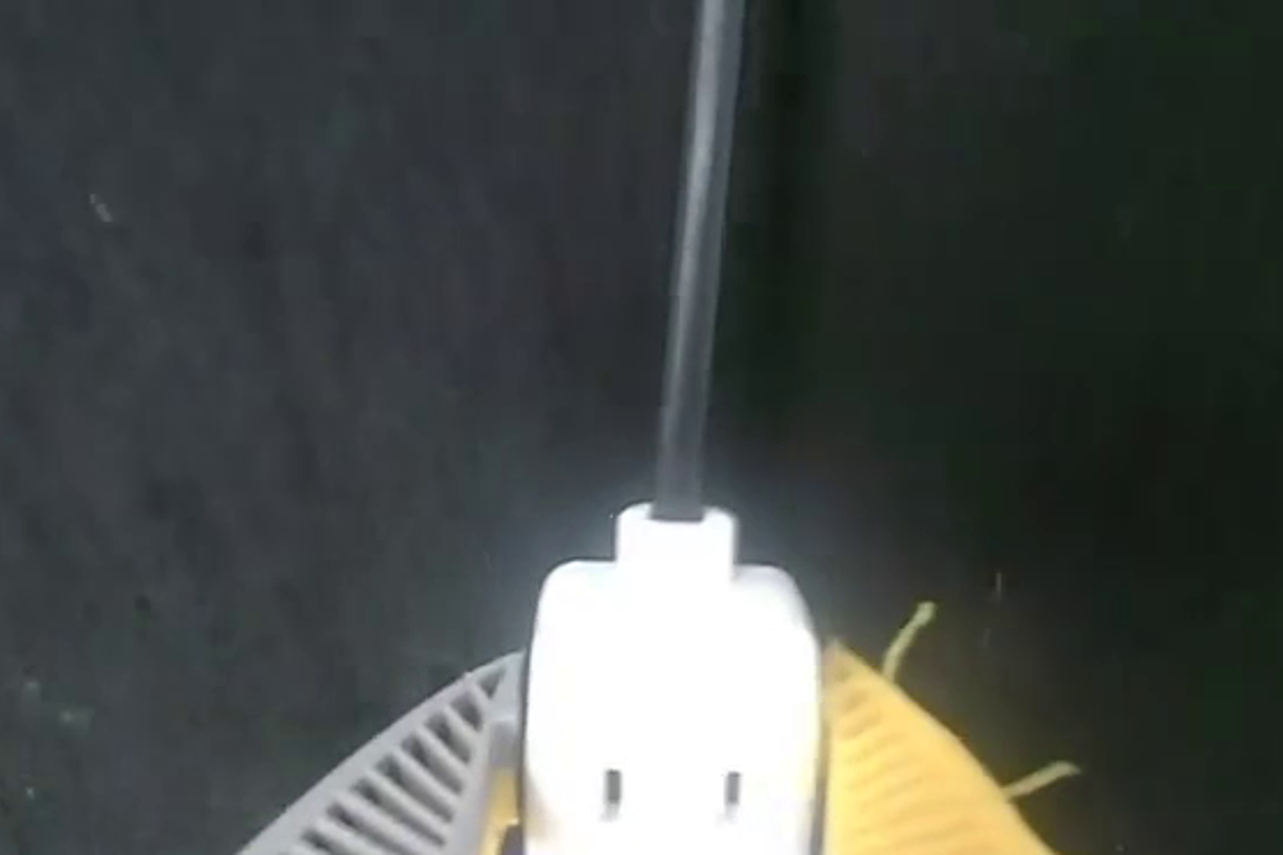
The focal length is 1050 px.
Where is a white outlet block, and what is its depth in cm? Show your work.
Location: (673, 668)
Edges: (525, 763), (817, 763)
Apparent size = 817 − 525 = 292 px
True size ≈ 3.1 cm
Distance = focal length × true size ÷ apparent size = 1050 × 3.1 ÷ 292 = 11.1 cm
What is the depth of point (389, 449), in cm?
12.5
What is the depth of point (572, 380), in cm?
12.2
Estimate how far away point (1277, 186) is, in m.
0.123
